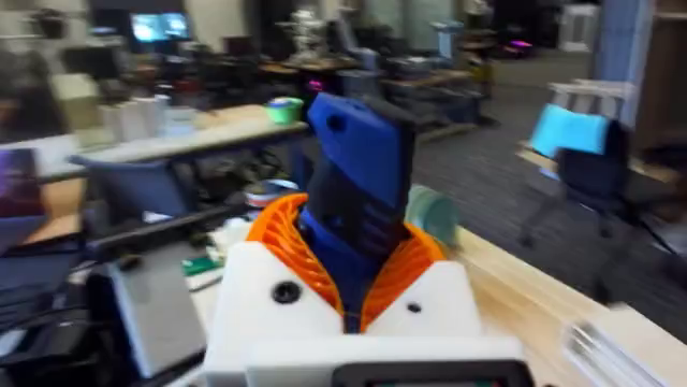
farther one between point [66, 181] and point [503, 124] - point [503, 124]
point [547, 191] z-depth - 3.13 m
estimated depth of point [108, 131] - 2.07 m
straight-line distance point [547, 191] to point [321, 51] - 3.07 m
